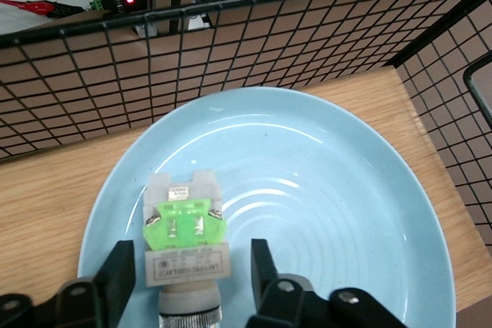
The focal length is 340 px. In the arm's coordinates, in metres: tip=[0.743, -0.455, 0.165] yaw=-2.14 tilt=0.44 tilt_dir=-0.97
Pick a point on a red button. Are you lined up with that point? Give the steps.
Red button: at (186, 238)
Going straight down, the gripper lands at: (192, 256)
Offset right in the image ≈ -0.004 m
Offset up in the image ≈ 0.008 m
Image right, in the arm's axes = (cos(yaw), sin(yaw)) = (cos(-2.14), sin(-2.14)) = (-0.539, -0.842)
Image up, in the arm's axes = (-sin(yaw), cos(yaw)) = (0.842, -0.539)
Move = offset right × image right + offset up × image up = -0.004 × (-0.539, -0.842) + 0.008 × (0.842, -0.539) = (0.009, -0.001) m
Goal = tip + move = (0.743, -0.455) + (0.009, -0.001) = (0.752, -0.456) m
Distance to move = √(0.009² + (-0.001)²) = 0.009 m
Lined up (within 0.02 m)? 0.009 < 0.02, so yes
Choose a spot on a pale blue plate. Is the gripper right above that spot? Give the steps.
Pale blue plate: at (324, 203)
Going straight down, the gripper lands at: (192, 256)
Offset right in the image ≈ 0.079 m
Offset up in the image ≈ 0.025 m
Image right, in the arm's axes = (cos(yaw), sin(yaw)) = (cos(-2.14), sin(-2.14)) = (-0.539, -0.842)
Image up, in the arm's axes = (-sin(yaw), cos(yaw)) = (0.842, -0.539)
Move = offset right × image right + offset up × image up = 0.079 × (-0.539, -0.842) + 0.025 × (0.842, -0.539) = (-0.022, -0.080) m
Goal = tip + move = (0.743, -0.455) + (-0.022, -0.080) = (0.721, -0.535) m
Distance to move = √((-0.022)² + (-0.080)²) = 0.083 m
Lined up (within 0.02 m)? 0.083 ≥ 0.02, so no
